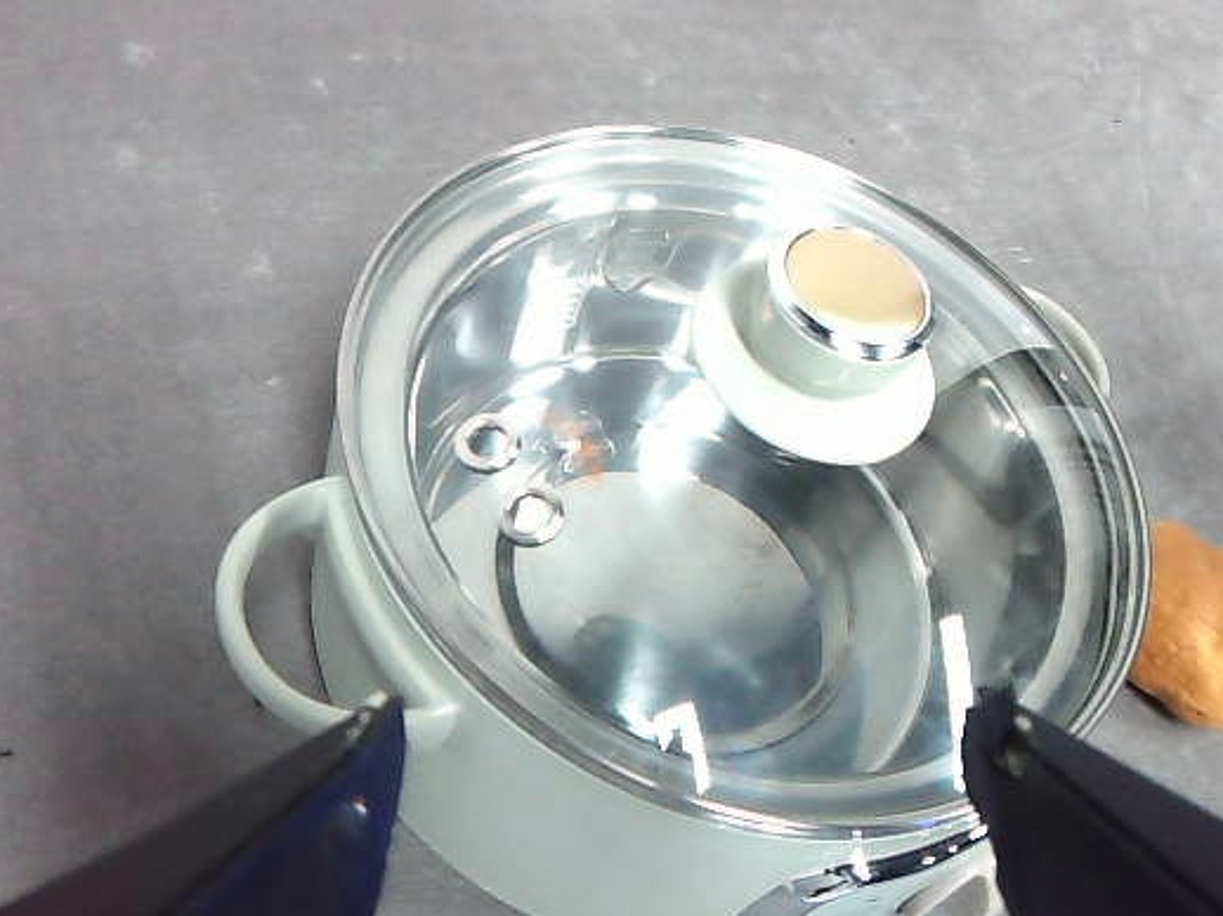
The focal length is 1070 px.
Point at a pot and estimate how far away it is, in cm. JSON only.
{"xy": [548, 841], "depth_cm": 27.5}
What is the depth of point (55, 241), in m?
0.44
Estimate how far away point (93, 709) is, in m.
0.35
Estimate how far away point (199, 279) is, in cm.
44.9
